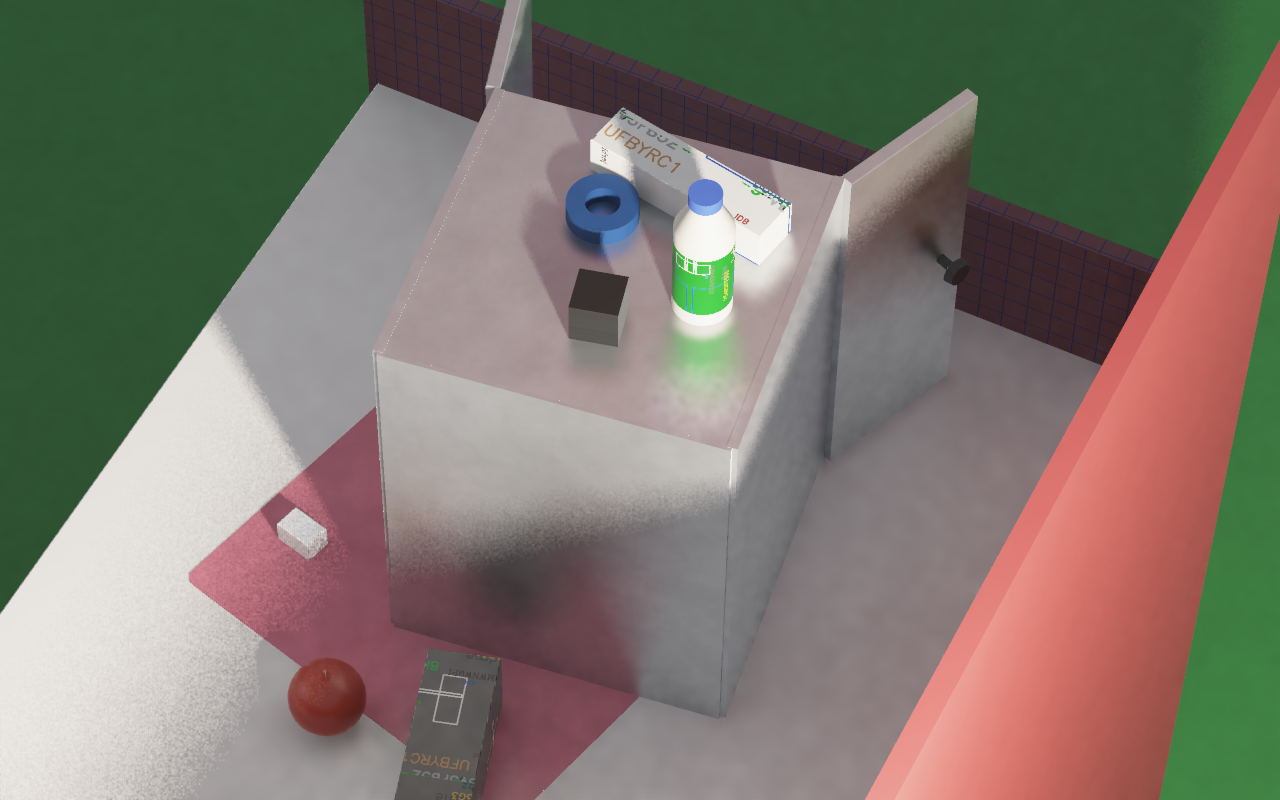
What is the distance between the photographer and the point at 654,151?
3765 mm

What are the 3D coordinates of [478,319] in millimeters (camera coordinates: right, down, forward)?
(-141, -70, 3701)

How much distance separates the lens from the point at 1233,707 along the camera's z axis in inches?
196.11

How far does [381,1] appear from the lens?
14.166 feet

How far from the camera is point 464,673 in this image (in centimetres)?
389.7

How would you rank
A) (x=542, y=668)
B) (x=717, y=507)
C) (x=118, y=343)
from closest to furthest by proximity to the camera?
(x=717, y=507) → (x=542, y=668) → (x=118, y=343)

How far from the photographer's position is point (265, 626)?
13.173 feet

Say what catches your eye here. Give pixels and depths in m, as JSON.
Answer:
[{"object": "bottle", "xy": [703, 256], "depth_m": 3.622}, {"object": "box", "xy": [681, 166], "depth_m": 3.755}]

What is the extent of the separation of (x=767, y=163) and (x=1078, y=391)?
1.764 ft

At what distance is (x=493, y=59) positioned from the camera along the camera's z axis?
3.883 m

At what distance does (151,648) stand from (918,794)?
3.150ft

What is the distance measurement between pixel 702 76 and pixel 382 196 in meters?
1.294

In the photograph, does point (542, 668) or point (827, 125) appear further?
point (827, 125)

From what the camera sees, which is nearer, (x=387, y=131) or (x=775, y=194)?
(x=775, y=194)

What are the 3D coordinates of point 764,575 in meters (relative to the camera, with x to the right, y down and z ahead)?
(0.116, 0.164, 3.964)

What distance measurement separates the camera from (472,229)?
376.2 centimetres

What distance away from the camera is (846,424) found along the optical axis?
13.474 feet

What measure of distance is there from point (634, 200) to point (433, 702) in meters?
0.504
